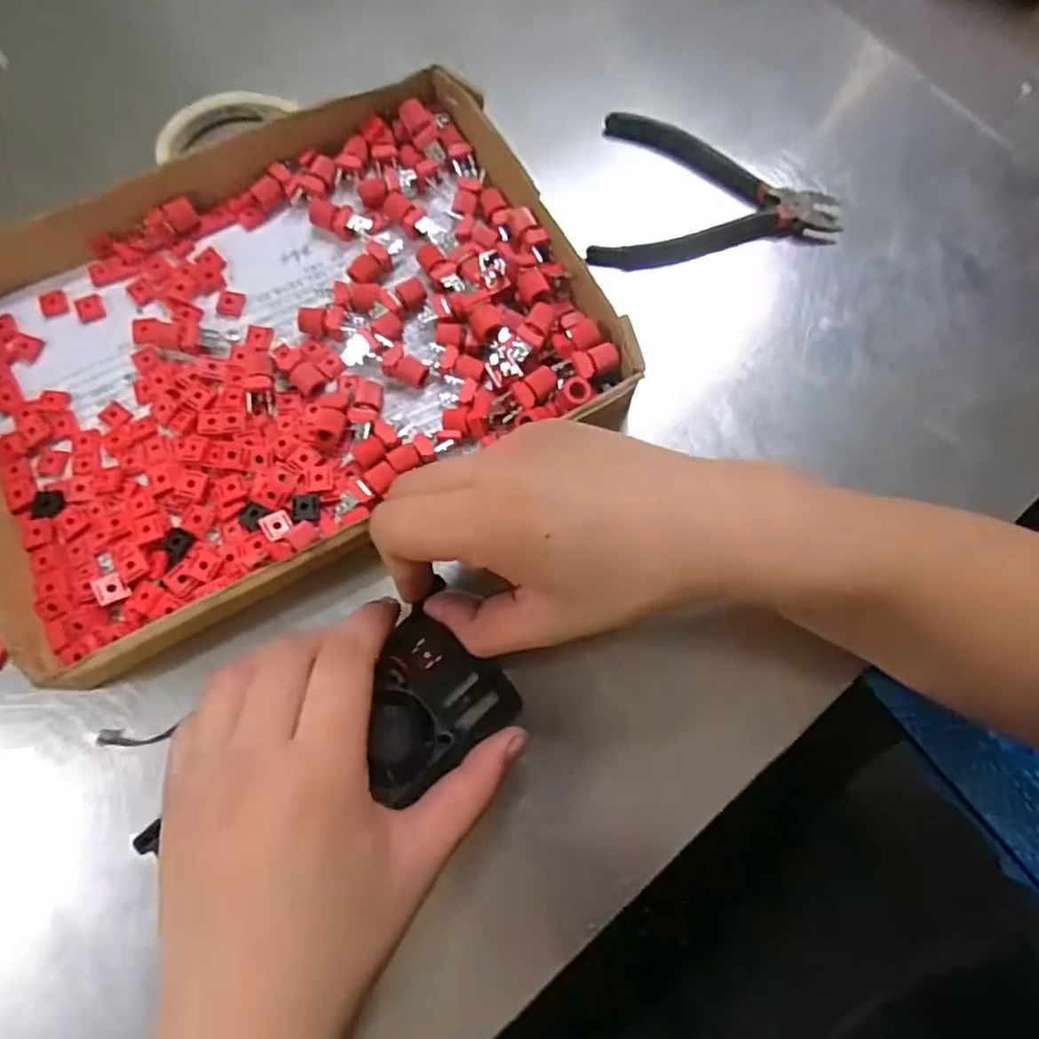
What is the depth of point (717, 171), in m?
0.379
